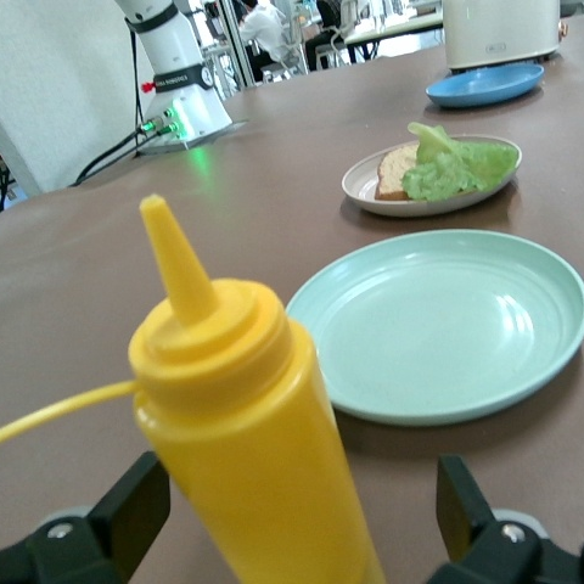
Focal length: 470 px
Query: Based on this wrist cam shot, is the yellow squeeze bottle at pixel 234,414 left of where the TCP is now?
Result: yes
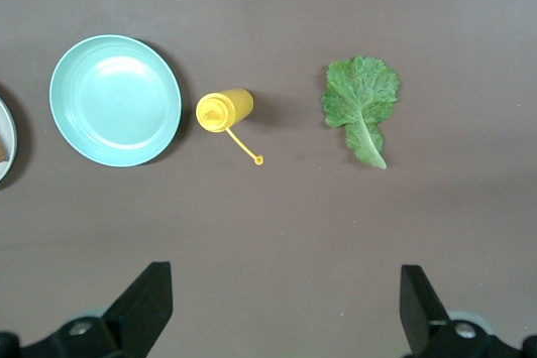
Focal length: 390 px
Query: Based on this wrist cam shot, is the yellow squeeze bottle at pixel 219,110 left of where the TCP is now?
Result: yes
